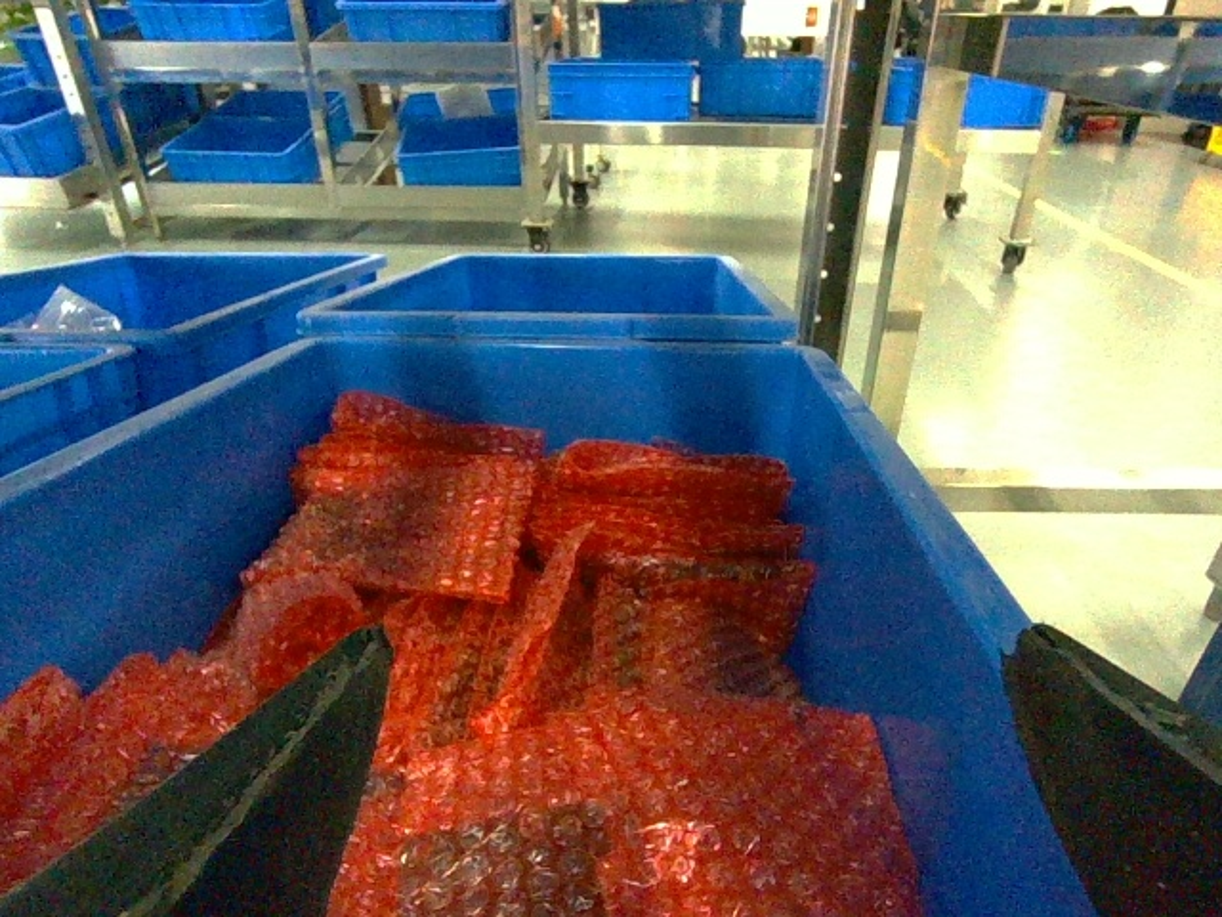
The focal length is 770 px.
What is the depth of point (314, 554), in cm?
39.2
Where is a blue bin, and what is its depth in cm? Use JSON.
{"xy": [489, 291], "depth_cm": 94.7}
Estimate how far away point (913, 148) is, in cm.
68.5
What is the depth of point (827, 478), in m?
0.393
